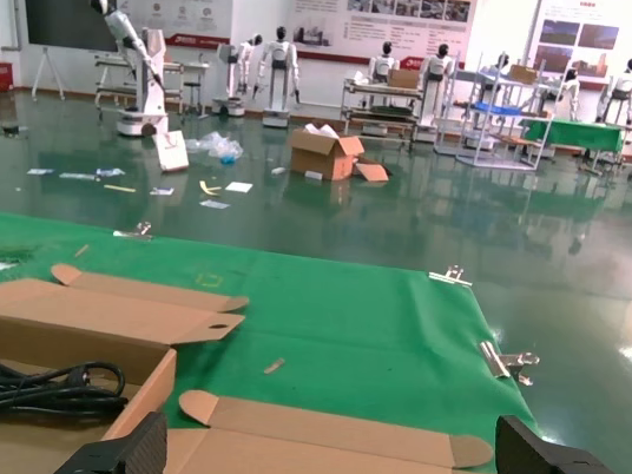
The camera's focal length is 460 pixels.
**What's the range from the camera to the spot at pixel <564, 101>? Measure in meters.**
4.59 meters.

**Could you work out the distance between the spot at pixel <20, 11> and the spot at pixel <513, 156>? Measure in meters.**
Straight line: 5.39 meters.

**Depth of the spot at pixel <513, 156> from the viewer? Measure in meters.**
Somewhere near 4.41 meters.

